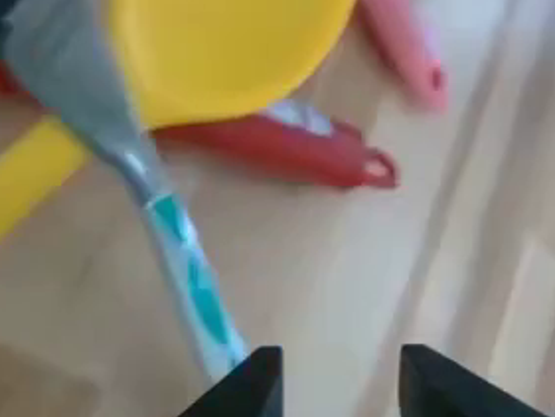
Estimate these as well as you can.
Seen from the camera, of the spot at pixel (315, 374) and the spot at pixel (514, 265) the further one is the spot at pixel (514, 265).
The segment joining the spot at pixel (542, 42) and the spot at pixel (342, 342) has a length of 0.153 metres.
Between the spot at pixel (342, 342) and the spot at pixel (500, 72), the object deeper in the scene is the spot at pixel (500, 72).
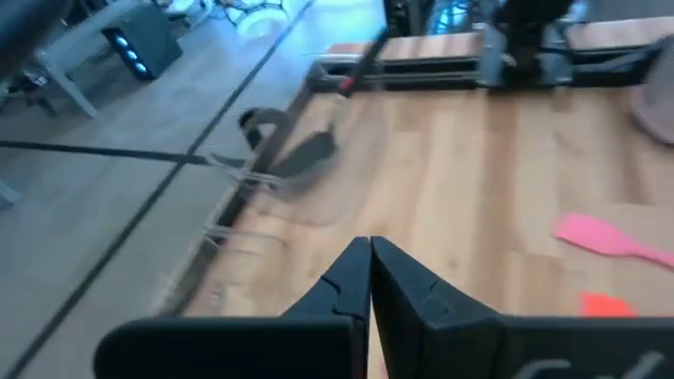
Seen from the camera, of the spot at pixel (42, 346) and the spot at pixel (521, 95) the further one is the spot at pixel (42, 346).
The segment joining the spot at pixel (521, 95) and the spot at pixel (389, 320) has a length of 0.554 metres.
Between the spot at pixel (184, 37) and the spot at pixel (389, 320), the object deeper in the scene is the spot at pixel (184, 37).
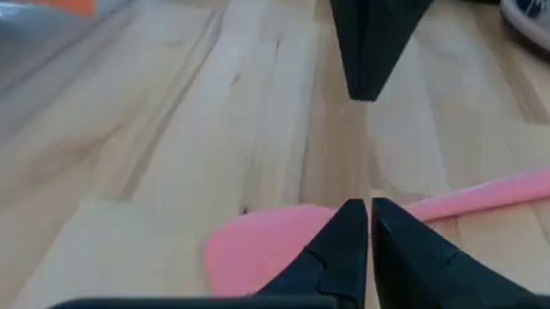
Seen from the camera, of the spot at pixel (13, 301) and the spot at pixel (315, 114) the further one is the spot at pixel (315, 114).
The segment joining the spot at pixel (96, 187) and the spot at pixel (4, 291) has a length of 0.055 metres.
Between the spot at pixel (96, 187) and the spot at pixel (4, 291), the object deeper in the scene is the spot at pixel (96, 187).
